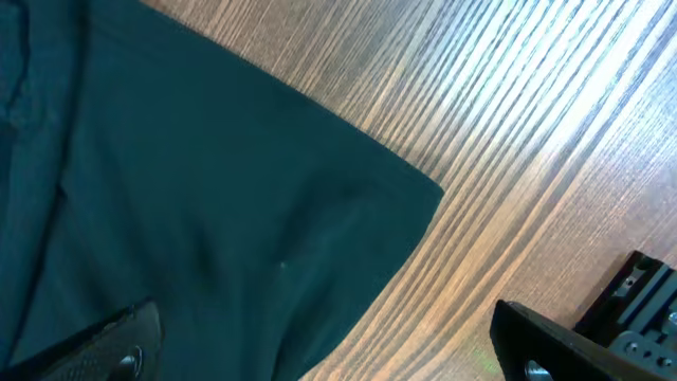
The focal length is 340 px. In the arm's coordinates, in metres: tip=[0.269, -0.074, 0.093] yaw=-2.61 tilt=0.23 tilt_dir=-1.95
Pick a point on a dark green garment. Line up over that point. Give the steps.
Dark green garment: at (198, 196)
Spot straight below the gripper: (302, 198)
Offset right in the picture ≈ -0.056 m
Offset up in the picture ≈ 0.004 m
Picture right, in the arm's axes = (cos(yaw), sin(yaw)) = (cos(-2.61), sin(-2.61)) = (-0.862, -0.507)
Picture up, in the arm's axes = (-sin(yaw), cos(yaw)) = (0.507, -0.862)
Move = offset right × picture right + offset up × picture up = -0.056 × (-0.862, -0.507) + 0.004 × (0.507, -0.862) = (0.050, 0.025) m
New position = tip + move = (0.269, -0.074) + (0.050, 0.025) = (0.319, -0.049) m
Length of the move = √(0.050² + 0.025²) = 0.056 m
Lined up to begin with (within 0.02 m)? 0.056 ≥ 0.02, so no
